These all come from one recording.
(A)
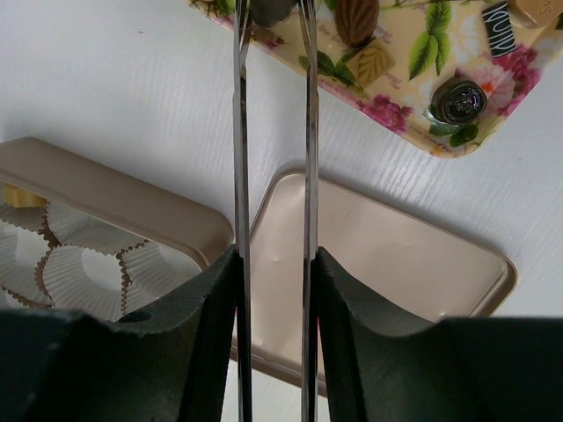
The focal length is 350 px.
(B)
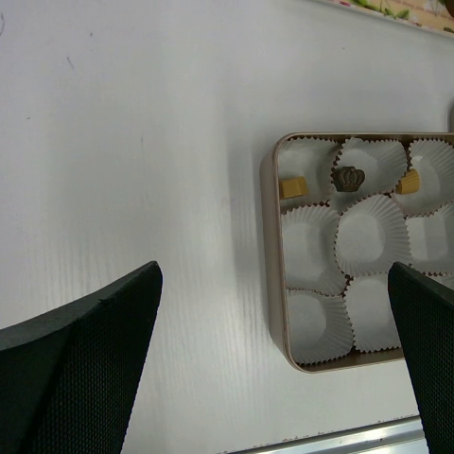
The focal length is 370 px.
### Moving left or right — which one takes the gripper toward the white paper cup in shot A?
Left

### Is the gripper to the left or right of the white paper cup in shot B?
Left

